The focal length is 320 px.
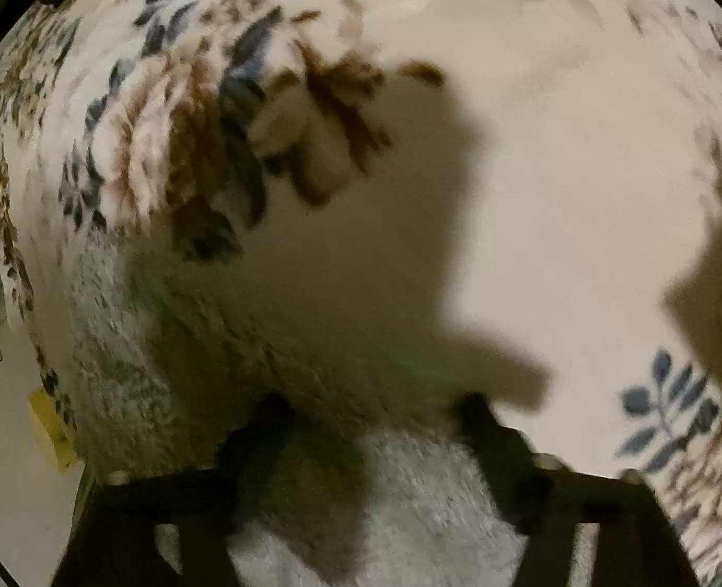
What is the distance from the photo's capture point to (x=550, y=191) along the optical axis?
4.04 inches

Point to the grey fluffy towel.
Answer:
[398,533]

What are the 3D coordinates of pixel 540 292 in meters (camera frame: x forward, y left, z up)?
(0.110, -0.070, 0.001)

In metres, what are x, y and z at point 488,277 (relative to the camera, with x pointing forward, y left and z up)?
(0.113, -0.048, 0.006)

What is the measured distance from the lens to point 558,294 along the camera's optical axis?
10.8 cm

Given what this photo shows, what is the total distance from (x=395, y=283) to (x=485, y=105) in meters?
0.080

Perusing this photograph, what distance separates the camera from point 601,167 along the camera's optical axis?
0.315ft

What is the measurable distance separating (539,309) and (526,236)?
29 mm

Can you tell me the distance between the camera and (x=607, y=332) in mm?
105

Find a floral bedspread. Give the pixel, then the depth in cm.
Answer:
(554, 115), 9.7 cm

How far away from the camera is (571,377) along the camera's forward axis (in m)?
0.110

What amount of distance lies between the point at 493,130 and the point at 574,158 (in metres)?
0.035

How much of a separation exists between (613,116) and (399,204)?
0.353 ft

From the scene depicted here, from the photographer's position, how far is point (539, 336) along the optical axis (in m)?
0.113

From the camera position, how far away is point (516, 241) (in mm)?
109

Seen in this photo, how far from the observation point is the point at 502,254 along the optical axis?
11.1 centimetres
